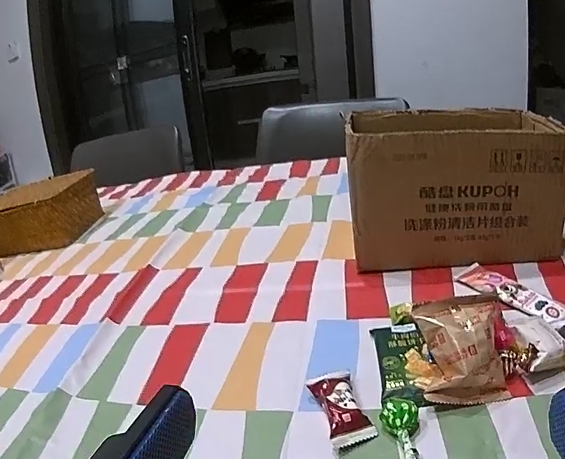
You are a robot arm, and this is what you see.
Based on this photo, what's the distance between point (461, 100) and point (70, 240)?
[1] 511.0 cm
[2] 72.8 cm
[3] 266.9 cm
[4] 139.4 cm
[4]
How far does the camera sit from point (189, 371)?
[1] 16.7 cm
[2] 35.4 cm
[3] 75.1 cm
[2]
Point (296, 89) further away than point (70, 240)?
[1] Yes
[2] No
[1]
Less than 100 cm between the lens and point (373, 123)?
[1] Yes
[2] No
[1]
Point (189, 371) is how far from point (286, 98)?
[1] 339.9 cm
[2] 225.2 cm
[1]
